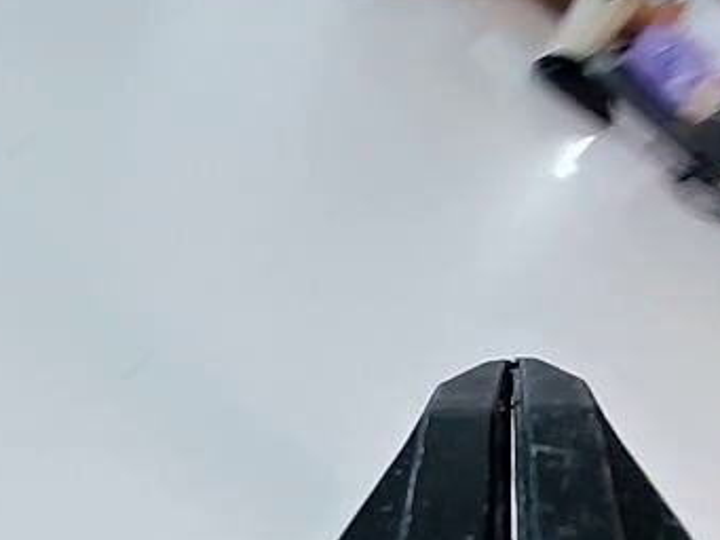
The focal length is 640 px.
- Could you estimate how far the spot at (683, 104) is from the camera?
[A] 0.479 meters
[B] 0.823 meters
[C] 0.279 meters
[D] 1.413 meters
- B
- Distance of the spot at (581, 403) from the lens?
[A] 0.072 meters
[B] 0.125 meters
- A
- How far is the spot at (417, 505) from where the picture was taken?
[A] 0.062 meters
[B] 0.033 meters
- A
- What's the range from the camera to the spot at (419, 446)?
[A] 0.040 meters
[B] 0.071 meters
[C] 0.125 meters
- B
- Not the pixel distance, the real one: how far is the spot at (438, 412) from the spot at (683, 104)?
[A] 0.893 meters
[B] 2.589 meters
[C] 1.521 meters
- A
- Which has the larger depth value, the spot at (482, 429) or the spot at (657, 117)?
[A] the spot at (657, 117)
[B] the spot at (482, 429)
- A
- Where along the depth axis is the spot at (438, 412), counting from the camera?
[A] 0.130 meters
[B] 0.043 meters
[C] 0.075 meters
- C
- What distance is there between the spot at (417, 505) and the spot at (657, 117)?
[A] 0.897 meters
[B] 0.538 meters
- A
